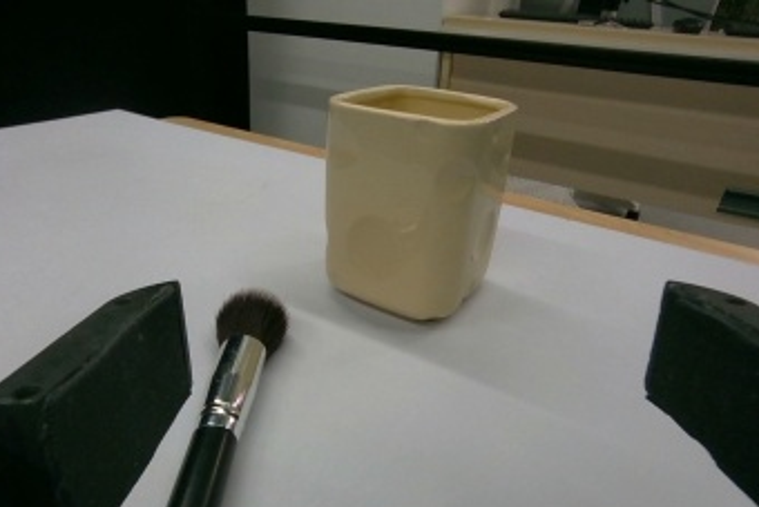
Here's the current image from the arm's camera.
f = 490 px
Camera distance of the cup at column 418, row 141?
roughly 0.212 m
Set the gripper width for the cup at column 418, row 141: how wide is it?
roughly 0.093 m
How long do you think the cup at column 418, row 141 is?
roughly 0.132 m
